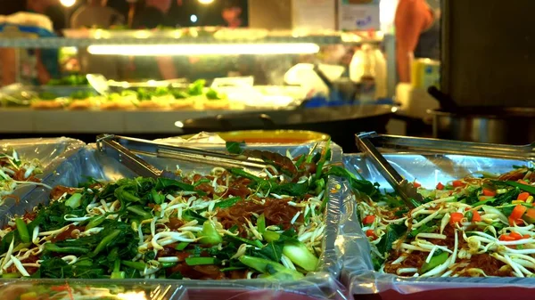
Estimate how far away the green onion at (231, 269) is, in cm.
139.8
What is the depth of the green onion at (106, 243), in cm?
151.7
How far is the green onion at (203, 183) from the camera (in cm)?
204.3
